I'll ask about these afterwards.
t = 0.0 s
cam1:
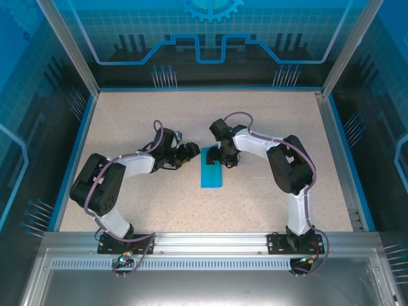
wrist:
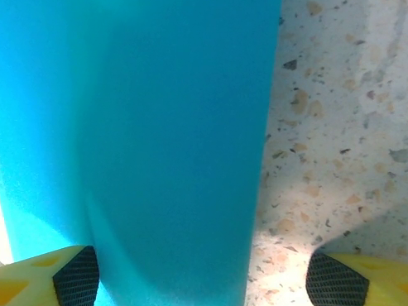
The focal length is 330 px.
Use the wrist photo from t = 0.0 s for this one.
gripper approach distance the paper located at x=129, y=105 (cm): 1
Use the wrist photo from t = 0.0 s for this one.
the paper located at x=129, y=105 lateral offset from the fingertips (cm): 2 left
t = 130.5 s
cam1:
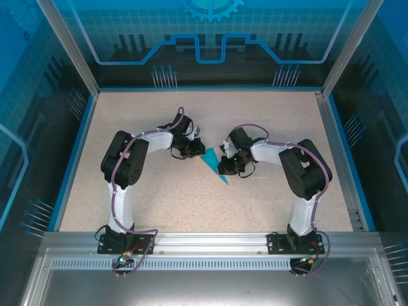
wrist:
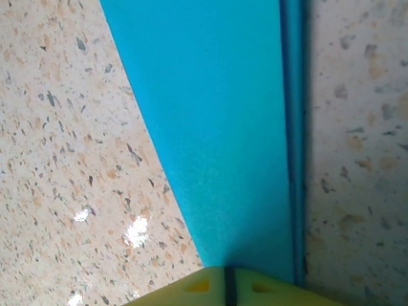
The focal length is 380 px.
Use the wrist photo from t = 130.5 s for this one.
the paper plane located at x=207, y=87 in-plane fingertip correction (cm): 1 left; 5 up
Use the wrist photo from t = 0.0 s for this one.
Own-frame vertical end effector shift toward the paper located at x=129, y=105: up
